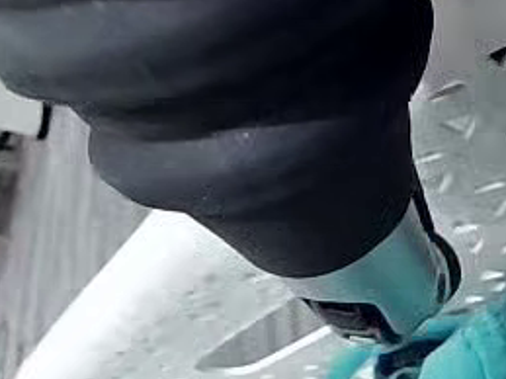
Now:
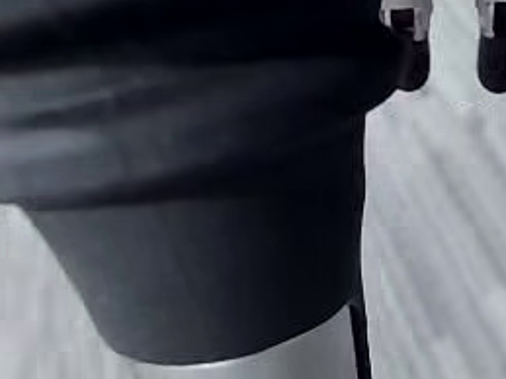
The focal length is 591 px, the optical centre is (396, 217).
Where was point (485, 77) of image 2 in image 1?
moved
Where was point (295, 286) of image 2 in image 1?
on the gripper
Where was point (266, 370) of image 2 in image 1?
on the gripper
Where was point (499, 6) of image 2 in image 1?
moved
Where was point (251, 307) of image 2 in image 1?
on the gripper
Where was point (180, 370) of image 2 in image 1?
on the gripper
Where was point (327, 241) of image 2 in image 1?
on the gripper
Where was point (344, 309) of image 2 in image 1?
on the gripper
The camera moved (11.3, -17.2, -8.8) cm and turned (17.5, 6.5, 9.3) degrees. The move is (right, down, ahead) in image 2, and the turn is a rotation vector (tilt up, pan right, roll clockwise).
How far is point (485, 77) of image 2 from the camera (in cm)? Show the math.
In image 1: it moved, so can't triangulate
Depth by eye ~ 19.5 cm
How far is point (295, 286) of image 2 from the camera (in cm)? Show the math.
In image 1: it moves with the camera, so can't triangulate
Depth by eye ~ 6.6 cm
